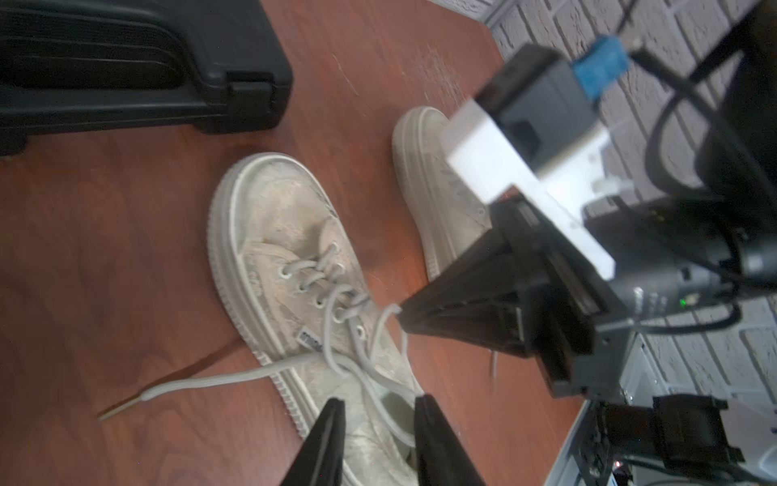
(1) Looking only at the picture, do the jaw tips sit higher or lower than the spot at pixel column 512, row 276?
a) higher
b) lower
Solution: b
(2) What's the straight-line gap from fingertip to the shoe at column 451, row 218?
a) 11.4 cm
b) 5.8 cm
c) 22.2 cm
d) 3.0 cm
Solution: c
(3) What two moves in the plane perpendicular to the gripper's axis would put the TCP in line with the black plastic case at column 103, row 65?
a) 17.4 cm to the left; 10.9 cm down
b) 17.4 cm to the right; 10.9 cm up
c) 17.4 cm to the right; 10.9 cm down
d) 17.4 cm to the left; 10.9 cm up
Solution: d
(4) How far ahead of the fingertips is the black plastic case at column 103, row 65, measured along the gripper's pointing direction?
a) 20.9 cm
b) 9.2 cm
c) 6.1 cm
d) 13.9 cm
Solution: d
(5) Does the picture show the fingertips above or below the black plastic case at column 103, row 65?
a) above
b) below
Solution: b
